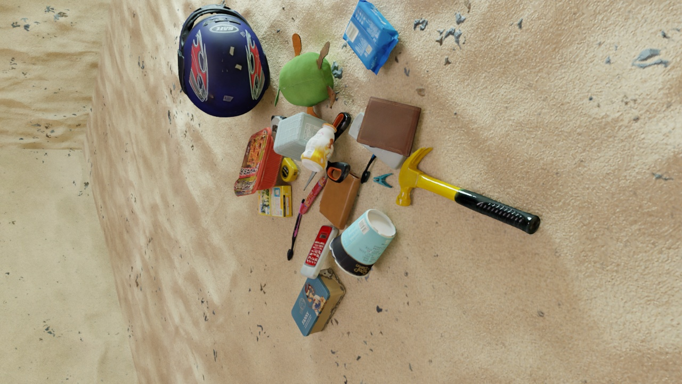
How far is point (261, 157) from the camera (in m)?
1.305
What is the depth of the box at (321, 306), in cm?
121.9
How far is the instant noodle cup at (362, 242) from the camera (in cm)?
104.0
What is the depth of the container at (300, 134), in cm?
118.6
